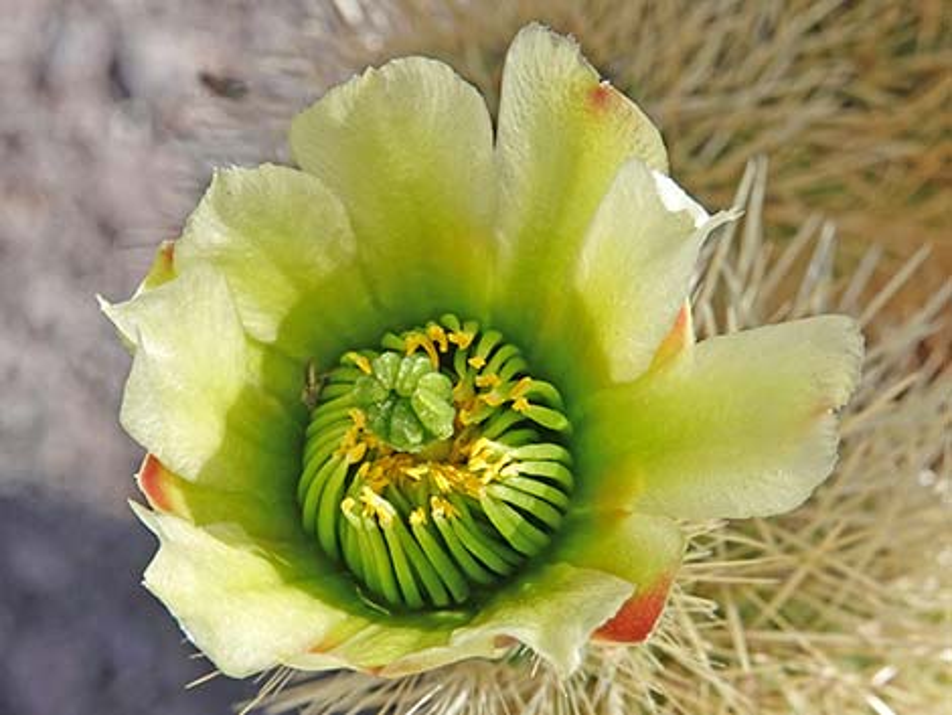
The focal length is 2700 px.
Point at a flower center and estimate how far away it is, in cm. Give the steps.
Position in the image: (434, 464)
Endpoints: (375, 602), (493, 331)
Apparent span = sqrt((493 - 375)**2 + (602 - 331)**2) = 296 px
Physical span ~ 1.8 cm
Distance = focal length * physical span / apparent span = 2700 * 1.8 / 296 = 16.4 cm
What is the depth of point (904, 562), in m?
0.200
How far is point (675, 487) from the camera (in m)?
0.158
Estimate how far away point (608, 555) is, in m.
0.160
